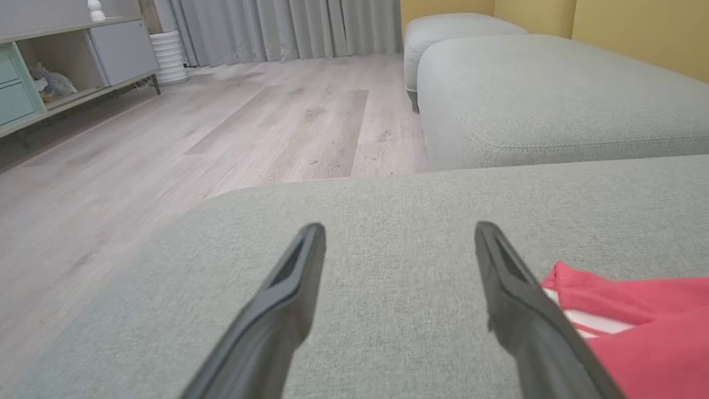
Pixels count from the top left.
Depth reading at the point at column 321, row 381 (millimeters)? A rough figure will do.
198mm
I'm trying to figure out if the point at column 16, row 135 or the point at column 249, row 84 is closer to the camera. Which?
The point at column 16, row 135
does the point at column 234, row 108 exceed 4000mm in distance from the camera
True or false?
False
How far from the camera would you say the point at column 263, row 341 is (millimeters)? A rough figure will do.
71mm
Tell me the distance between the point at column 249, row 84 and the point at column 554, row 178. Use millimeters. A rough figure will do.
2718mm
